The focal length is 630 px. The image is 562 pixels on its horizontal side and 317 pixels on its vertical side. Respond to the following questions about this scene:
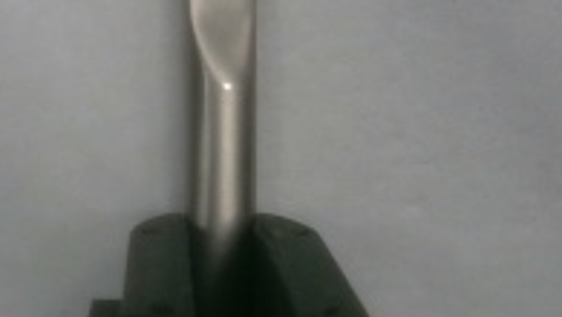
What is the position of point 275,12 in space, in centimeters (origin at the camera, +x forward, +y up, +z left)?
(10.5, 2.3, 0.2)

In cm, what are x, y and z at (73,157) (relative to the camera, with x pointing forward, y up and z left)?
(10.3, 0.0, 3.5)

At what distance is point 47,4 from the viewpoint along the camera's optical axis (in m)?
0.102

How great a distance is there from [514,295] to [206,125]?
0.064 metres

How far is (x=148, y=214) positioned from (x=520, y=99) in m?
0.066

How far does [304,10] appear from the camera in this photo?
109mm

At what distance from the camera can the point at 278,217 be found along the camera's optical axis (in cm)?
10.4

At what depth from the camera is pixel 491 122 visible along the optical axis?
0.381ft

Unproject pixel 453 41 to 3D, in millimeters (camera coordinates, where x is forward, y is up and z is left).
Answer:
(114, 19, -28)

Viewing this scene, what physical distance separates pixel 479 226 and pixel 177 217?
0.054 m

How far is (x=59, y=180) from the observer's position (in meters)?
0.103

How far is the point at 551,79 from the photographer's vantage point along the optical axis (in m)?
0.118

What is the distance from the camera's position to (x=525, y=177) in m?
0.118

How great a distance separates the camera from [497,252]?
11.8cm

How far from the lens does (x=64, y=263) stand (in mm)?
104

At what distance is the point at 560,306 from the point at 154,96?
0.267 feet

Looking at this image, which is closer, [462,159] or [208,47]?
[208,47]

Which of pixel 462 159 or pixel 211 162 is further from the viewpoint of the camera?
pixel 462 159

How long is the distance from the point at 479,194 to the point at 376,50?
0.102ft

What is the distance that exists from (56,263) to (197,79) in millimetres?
40

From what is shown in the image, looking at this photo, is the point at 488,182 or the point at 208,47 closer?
the point at 208,47
